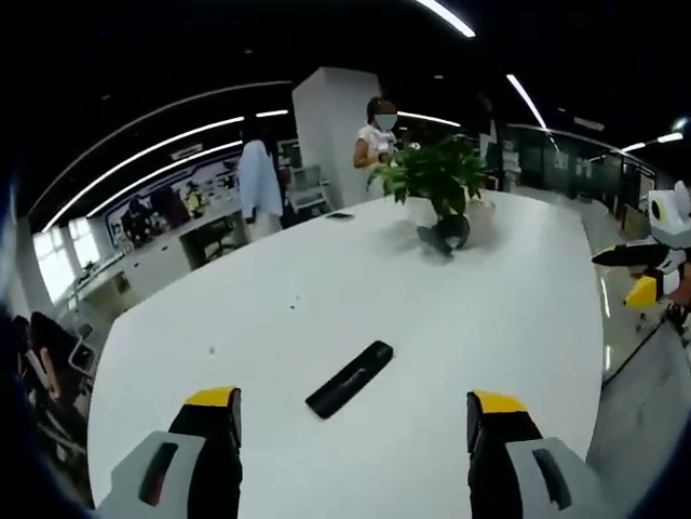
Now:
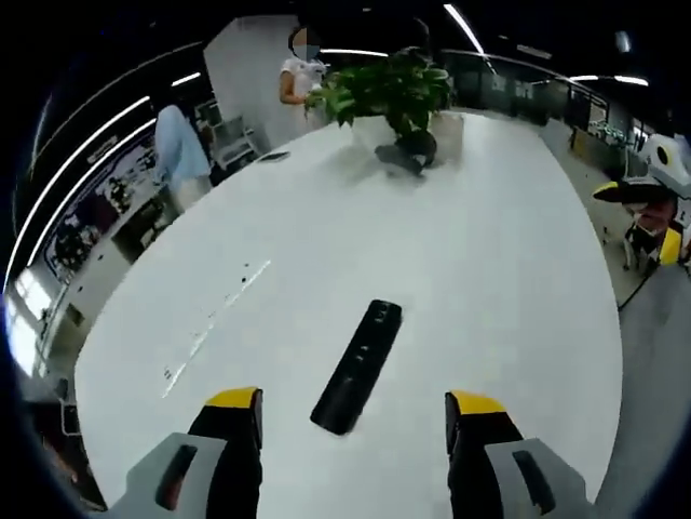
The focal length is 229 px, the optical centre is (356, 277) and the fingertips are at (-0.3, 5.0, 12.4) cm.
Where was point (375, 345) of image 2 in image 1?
[367, 369]
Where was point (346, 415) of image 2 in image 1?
[333, 407]
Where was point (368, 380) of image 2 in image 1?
[354, 389]
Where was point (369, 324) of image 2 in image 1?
[369, 354]
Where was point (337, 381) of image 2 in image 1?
[334, 383]
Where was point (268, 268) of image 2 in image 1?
[304, 303]
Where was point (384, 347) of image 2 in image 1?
[372, 372]
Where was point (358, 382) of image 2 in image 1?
[348, 389]
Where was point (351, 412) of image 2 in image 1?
[336, 406]
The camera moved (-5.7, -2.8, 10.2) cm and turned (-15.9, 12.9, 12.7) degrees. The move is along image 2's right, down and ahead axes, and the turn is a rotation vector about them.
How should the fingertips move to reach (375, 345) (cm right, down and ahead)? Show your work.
In image 1: (367, 369)
Lens distortion: small
Corrected for the turn = (367, 369) rotated by (15.9, -12.9, -12.7) degrees = (328, 303)
Disparity in x = 328 - 375 = -47 px
Pixels from centre = 328 - 356 = -28 px
Depth = (focal length * move right - pixels from centre * move ahead) / disparity = (229 * (-5.7) - (-28) * 10.2) / (-47) = (-1305.3 - (-285.6)) / (-47) = -1019.7 / (-47) = 21.7 cm
Right of the camera: about 1.9 cm
Down from the camera: about 6.7 cm
Offset = (right, down, depth) - fingertips = (1.9, 6.7, 21.7) - (-0.3, 5.0, 12.4) = (2.2, 1.7, 9.3) cm
Between the fingers? no
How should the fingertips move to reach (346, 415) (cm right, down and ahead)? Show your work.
In image 1: (333, 407)
Lens distortion: noticeable, but triangulation still works here
Corrected for the turn = (333, 407) rotated by (15.9, -12.9, -12.7) degrees = (305, 343)
Disparity in y = 343 - 415 = -72 px
Pixels from centre = 343 - 277 = 66 px
Depth = (focal length * move down - pixels from centre * move ahead) / disparity = (229 * (-2.8) - 66 * 10.2) / (-72) = (-641.2 - 673.2) / (-72) = -1314.4 / (-72) = 18.3 cm
Right of the camera: about -0.9 cm
Down from the camera: about 12.8 cm
Offset = (right, down, depth) - fingertips = (-0.9, 12.8, 18.3) - (-0.3, 5.0, 12.4) = (-0.6, 7.8, 5.9) cm
Between the fingers? no
